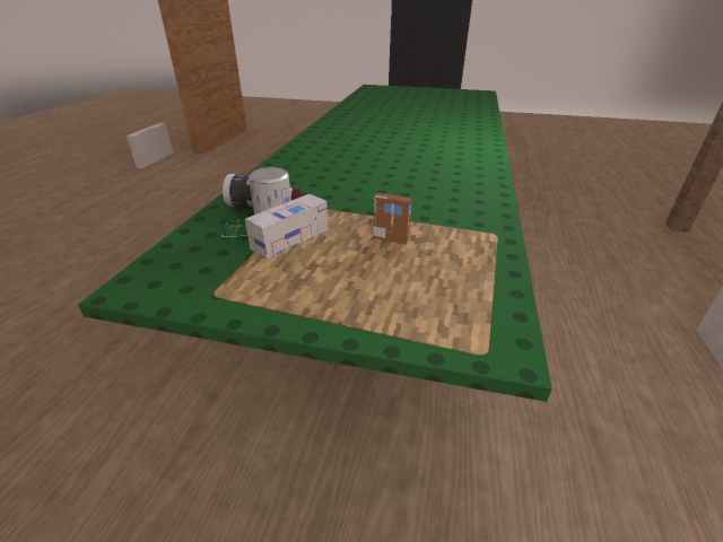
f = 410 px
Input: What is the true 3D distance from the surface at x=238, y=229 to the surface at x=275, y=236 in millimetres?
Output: 135
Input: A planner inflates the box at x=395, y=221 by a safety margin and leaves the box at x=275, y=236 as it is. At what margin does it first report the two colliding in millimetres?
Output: 95
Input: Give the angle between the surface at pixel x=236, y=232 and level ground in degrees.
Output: 5
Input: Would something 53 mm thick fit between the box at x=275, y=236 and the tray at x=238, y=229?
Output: No.
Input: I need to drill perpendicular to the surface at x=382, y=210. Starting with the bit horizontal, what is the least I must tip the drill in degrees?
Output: 0
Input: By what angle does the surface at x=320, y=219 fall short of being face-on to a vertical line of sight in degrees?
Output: 90
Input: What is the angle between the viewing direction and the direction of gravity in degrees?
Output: 56
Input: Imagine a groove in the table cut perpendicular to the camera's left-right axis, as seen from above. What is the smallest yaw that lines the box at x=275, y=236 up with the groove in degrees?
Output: 42
